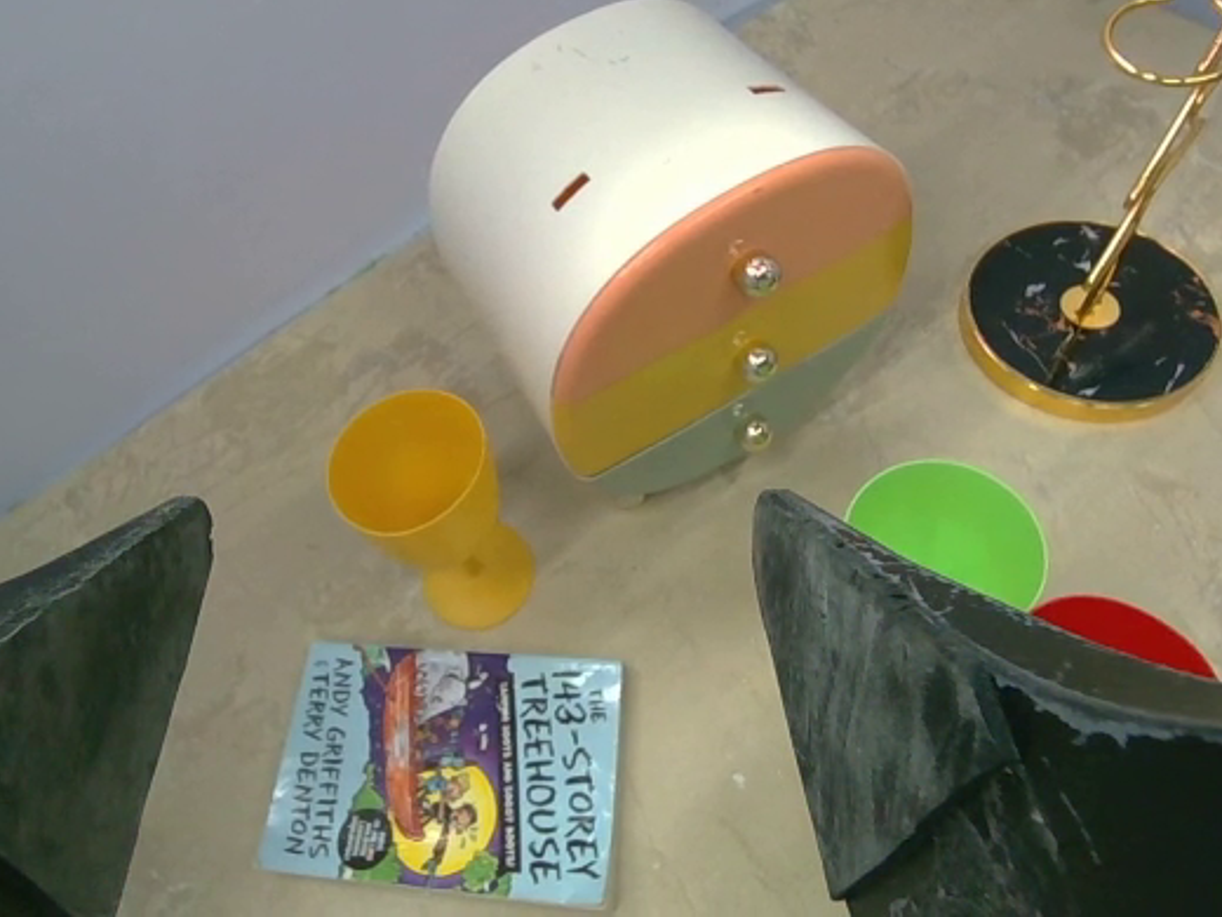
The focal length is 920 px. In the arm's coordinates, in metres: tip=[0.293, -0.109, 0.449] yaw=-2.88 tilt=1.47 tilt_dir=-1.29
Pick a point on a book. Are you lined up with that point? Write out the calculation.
Book: pixel (440, 770)
Going straight down, the gripper lands at: (661, 875)
Offset right in the picture ≈ -0.120 m
Offset up in the picture ≈ 0.054 m
Picture right, in the arm's axes = (cos(yaw), sin(yaw)) = (cos(-2.88), sin(-2.88)) = (-0.966, -0.259)
Picture up, in the arm's axes = (-sin(yaw), cos(yaw)) = (0.259, -0.966)
Move = offset right × picture right + offset up × picture up = -0.120 × (-0.966, -0.259) + 0.054 × (0.259, -0.966) = (0.130, -0.021) m
Target = tip + move = (0.293, -0.109) + (0.130, -0.021) = (0.423, -0.130) m
Distance to move = √(0.130² + (-0.021)²) = 0.132 m
Lined up (within 0.02 m)? 0.132 ≥ 0.02, so no
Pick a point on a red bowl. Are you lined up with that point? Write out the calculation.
Red bowl: pixel (1105, 621)
Going straight down, the gripper lands at: (661, 875)
Offset right in the picture ≈ 0.198 m
Offset up in the picture ≈ 0.066 m
Picture right, in the arm's axes = (cos(yaw), sin(yaw)) = (cos(-2.88), sin(-2.88)) = (-0.966, -0.259)
Picture up, in the arm's axes = (-sin(yaw), cos(yaw)) = (0.259, -0.966)
Move = offset right × picture right + offset up × picture up = 0.198 × (-0.966, -0.259) + 0.066 × (0.259, -0.966) = (-0.174, -0.115) m
Target = tip + move = (0.293, -0.109) + (-0.174, -0.115) = (0.119, -0.224) m
Distance to move = √((-0.174)² + (-0.115)²) = 0.209 m
Lined up (within 0.02 m)? 0.209 ≥ 0.02, so no
